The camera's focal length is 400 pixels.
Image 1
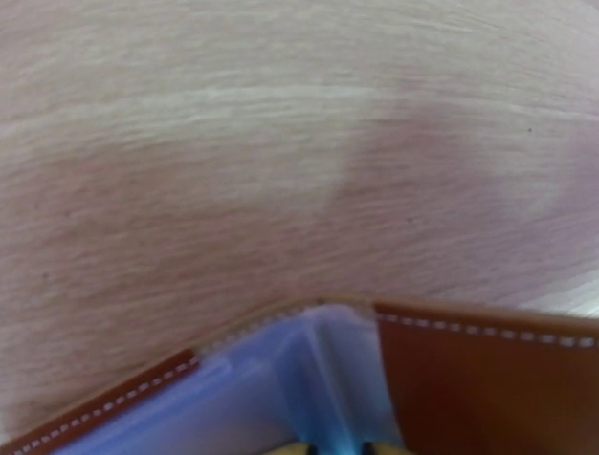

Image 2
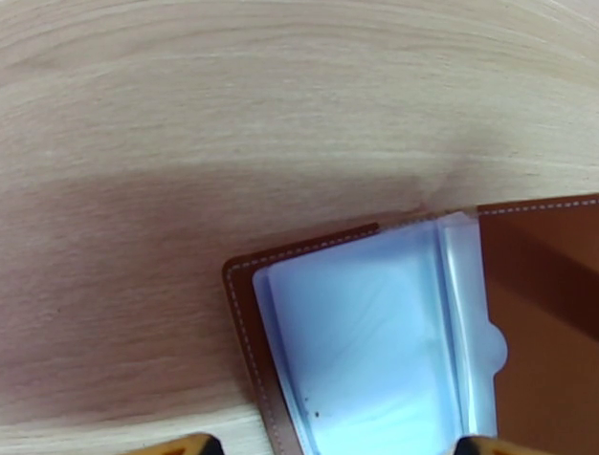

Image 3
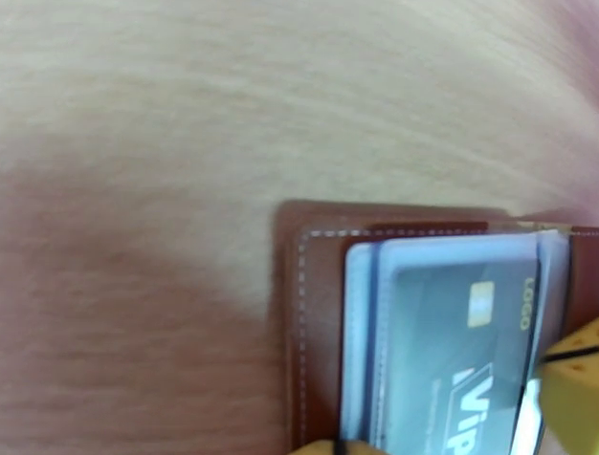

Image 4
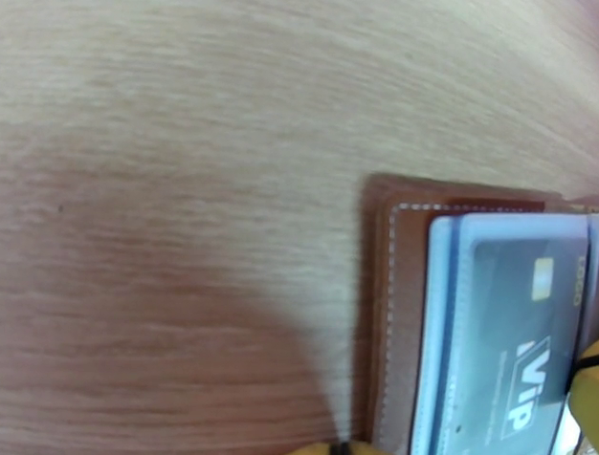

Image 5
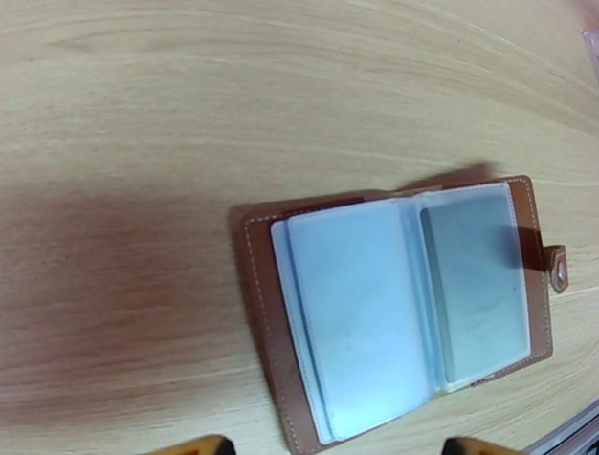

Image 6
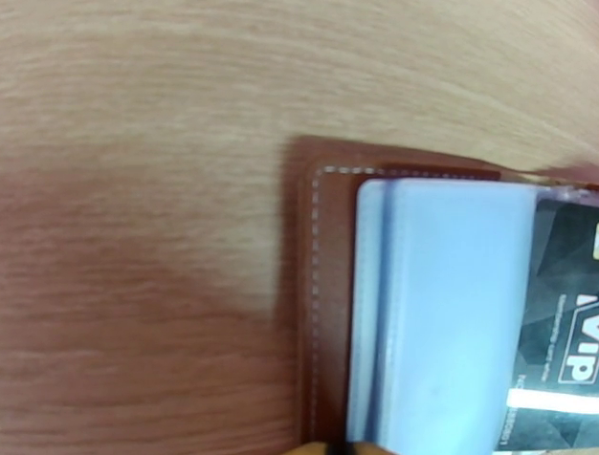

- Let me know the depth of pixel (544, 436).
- roughly 0.104 m
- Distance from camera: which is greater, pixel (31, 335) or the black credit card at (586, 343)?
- the black credit card at (586, 343)
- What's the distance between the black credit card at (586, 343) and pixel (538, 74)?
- roughly 0.089 m
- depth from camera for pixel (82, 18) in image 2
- roughly 0.116 m
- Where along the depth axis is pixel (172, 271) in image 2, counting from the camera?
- roughly 0.126 m
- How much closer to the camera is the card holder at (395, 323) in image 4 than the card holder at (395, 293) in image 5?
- 0.085 m
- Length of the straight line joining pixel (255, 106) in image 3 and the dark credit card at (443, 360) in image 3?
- roughly 0.073 m
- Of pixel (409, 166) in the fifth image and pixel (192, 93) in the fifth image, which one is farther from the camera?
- pixel (409, 166) in the fifth image
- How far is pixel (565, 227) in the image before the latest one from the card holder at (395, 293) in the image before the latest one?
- roughly 0.171 m
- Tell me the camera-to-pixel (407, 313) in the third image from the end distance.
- roughly 0.084 m
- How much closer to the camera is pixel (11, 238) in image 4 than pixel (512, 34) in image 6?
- 0.038 m
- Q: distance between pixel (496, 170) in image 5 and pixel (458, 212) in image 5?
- roughly 0.060 m
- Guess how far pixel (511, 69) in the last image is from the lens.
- roughly 0.101 m
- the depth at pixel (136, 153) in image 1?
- roughly 0.068 m
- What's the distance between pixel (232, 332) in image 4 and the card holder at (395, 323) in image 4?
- roughly 0.035 m
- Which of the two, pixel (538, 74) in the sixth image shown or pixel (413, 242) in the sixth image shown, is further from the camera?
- pixel (538, 74) in the sixth image shown
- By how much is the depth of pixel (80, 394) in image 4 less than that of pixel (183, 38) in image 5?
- 0.087 m
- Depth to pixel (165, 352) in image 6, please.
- roughly 0.075 m
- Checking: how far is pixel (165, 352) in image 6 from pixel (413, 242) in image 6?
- roughly 0.056 m
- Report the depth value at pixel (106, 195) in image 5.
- roughly 0.139 m
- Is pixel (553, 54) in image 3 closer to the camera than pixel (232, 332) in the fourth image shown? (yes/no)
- no
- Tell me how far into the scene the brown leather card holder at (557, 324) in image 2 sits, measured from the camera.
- roughly 0.109 m
